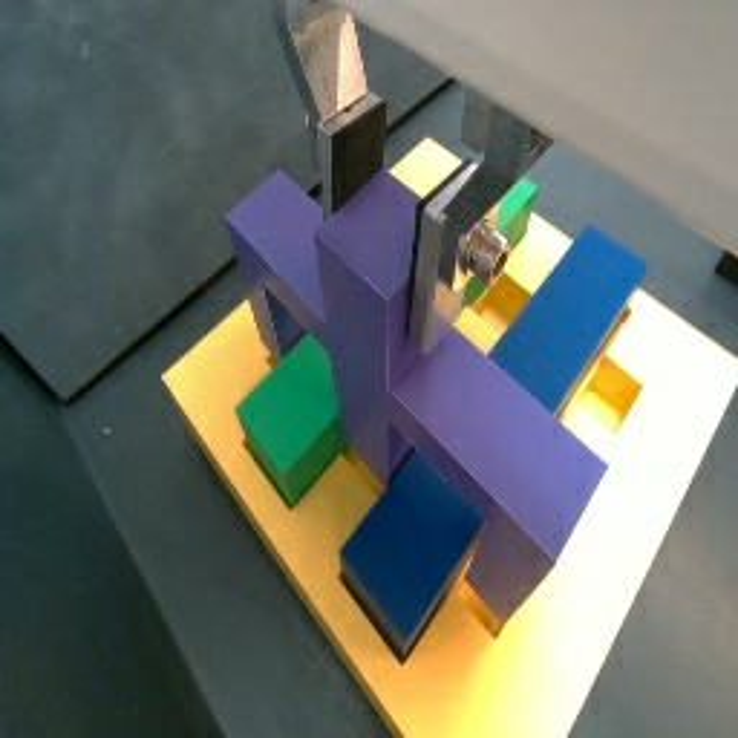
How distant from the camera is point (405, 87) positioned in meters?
0.43

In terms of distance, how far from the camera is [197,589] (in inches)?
10.03

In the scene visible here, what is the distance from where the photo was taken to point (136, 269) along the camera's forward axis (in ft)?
1.06

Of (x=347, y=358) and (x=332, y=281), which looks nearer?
(x=332, y=281)

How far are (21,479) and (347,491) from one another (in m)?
0.16

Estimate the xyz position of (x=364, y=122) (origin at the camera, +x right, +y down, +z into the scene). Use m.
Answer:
(0.001, -0.054, 0.131)

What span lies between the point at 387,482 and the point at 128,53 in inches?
11.45

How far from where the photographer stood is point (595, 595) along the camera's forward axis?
0.20 m

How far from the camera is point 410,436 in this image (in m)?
0.16

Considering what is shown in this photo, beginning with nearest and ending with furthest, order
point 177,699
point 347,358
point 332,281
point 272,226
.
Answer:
point 332,281 → point 347,358 → point 272,226 → point 177,699

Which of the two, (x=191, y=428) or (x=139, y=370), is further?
(x=139, y=370)

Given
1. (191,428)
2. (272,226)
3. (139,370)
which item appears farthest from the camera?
(139,370)

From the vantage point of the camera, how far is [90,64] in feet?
0.99

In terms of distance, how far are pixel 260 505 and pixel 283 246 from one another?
9.6cm

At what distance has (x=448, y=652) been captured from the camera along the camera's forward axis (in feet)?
0.62

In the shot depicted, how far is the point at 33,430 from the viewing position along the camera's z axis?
26.2 centimetres

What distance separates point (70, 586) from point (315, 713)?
0.12 meters

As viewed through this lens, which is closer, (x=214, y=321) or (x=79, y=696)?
(x=79, y=696)

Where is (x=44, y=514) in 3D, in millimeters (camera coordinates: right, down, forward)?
(-155, 52, 219)

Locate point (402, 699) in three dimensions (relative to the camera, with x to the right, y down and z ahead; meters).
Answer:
(0.017, 0.099, 0.181)

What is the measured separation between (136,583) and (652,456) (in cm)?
27.7

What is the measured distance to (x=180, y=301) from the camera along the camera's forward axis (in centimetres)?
33.9

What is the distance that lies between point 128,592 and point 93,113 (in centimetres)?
23.8
